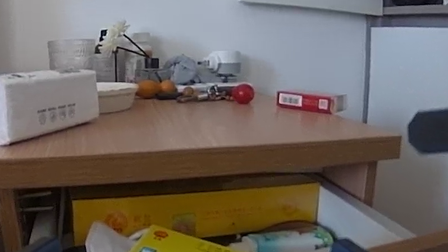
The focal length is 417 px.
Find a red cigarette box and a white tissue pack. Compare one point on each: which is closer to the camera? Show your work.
Red cigarette box: at (310, 101), depth ≈ 53.8 cm
White tissue pack: at (24, 106), depth ≈ 34.7 cm
Comparison: 34.7 < 53.8
Answer: white tissue pack
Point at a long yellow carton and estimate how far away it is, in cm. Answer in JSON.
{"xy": [198, 207], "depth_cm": 41.4}
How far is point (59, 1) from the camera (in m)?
0.70
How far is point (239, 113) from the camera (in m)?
0.51
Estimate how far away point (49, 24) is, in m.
0.70
